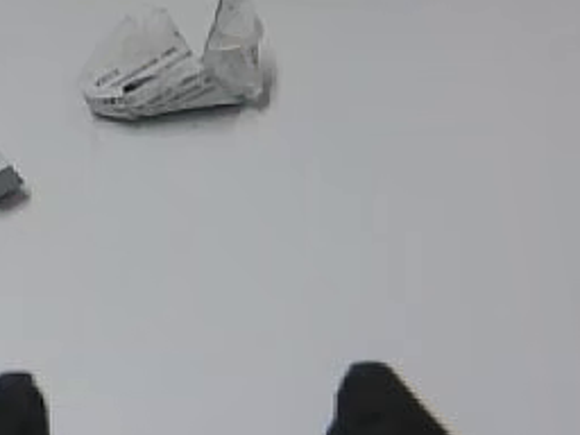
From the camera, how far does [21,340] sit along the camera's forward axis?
37.0 cm

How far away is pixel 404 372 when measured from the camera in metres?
0.38

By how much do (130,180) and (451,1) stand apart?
17.1 centimetres

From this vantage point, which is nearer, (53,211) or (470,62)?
(53,211)

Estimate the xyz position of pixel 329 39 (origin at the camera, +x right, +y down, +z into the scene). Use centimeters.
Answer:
(1.6, -7.5, 47.1)

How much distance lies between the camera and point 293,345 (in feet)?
1.24

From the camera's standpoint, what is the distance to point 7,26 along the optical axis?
1.507 feet

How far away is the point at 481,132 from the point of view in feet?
1.46

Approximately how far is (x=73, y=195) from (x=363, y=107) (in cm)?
12.2

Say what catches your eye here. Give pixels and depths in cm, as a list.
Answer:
- paper (175,62): 42.9 cm

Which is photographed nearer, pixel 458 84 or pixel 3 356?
pixel 3 356

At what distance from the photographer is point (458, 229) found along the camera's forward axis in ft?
1.36

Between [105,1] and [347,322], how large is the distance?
0.18 metres

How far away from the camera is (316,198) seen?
41.8 cm

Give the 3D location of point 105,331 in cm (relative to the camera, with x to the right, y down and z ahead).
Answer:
(-6.3, 3.9, 37.5)

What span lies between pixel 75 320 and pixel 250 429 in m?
0.07

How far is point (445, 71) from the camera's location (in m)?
0.47
